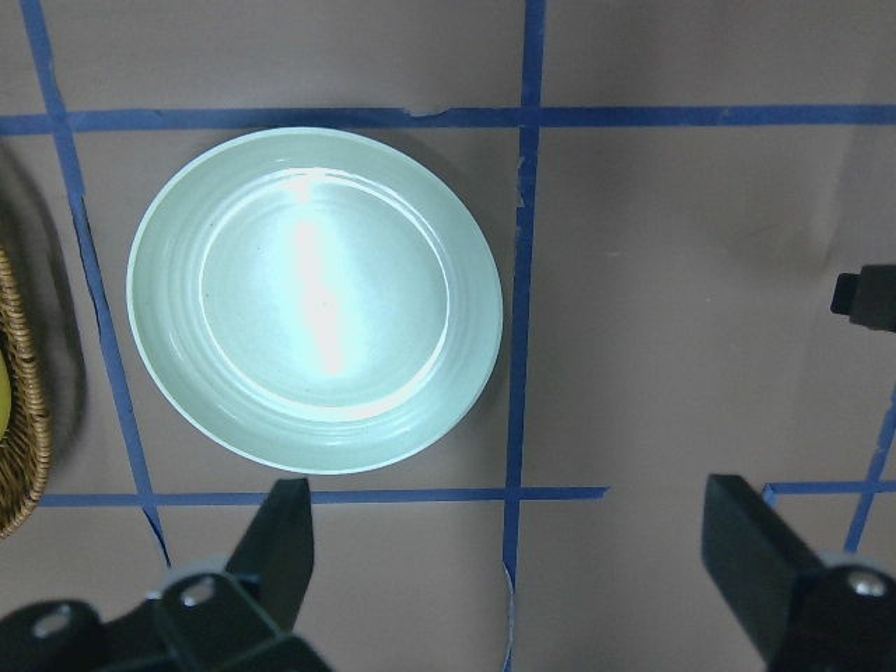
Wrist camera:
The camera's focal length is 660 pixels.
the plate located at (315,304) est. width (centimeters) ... 20
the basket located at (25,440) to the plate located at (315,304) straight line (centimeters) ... 19
